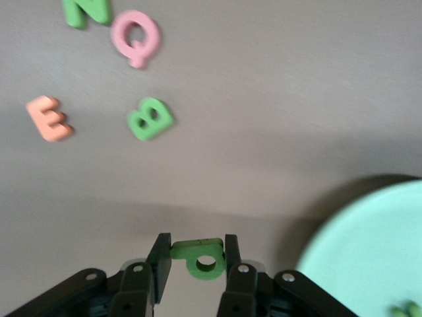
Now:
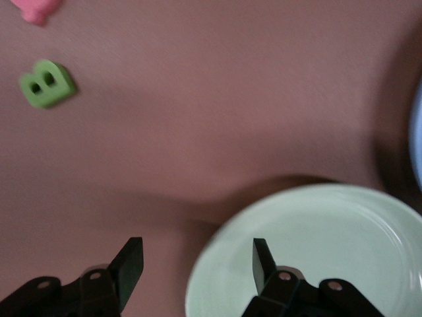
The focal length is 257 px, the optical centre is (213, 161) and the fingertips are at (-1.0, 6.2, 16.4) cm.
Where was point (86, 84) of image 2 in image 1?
[184, 115]
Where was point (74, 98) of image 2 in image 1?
[174, 128]
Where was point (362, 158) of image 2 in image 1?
out of view
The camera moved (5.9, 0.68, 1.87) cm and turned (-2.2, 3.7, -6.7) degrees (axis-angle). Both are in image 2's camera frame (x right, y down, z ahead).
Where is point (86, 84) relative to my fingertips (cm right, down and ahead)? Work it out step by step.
In image 1: (184, 115)
Lens distortion: small
Without the rotation = (184, 115) rotated by (2.2, -3.7, 6.7) degrees = (173, 100)
Disparity in x = 173 - 86 = 87 px
Pixels from centre = 173 - 213 = -40 px
Depth = (focal length * move right - pixels from centre * move ahead) / disparity = (257 * 5.9 - (-40) * 1.87) / 87 = (1516.3 - (-74.8)) / 87 = 1591.1 / 87 = 18.3 cm
Right of the camera = (x - centre x) * depth / focal length = (86 - 213) * 18.3 / 257 = -9.0 cm
Down from the camera = (y - centre y) * depth / focal length = (84 - 161) * 18.3 / 257 = -5.5 cm
Offset = (right, down, depth) - fingertips = (-9.0, -5.5, 18.3) - (-1.0, 6.2, 16.4) = (-8.0, -11.7, 1.9) cm
Is that point where the fingertips would close? no
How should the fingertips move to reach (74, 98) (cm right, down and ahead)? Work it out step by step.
In image 1: (174, 128)
Lens distortion: small
Without the rotation = (174, 128) rotated by (2.2, -3.7, 6.7) degrees = (161, 112)
Disparity in x = 161 - 74 = 87 px
Pixels from centre = 161 - 213 = -52 px
Depth = (focal length * move right - pixels from centre * move ahead) / disparity = (257 * 5.9 - (-52) * 1.87) / 87 = (1516.3 - (-97.24)) / 87 = 1613.54 / 87 = 18.5 cm
Right of the camera = (x - centre x) * depth / focal length = (74 - 213) * 18.5 / 257 = -10.0 cm
Down from the camera = (y - centre y) * depth / focal length = (98 - 161) * 18.5 / 257 = -4.5 cm
Offset = (right, down, depth) - fingertips = (-10.0, -4.5, 18.5) - (-1.0, 6.2, 16.4) = (-9.0, -10.7, 2.1) cm
Is that point where the fingertips would close? no
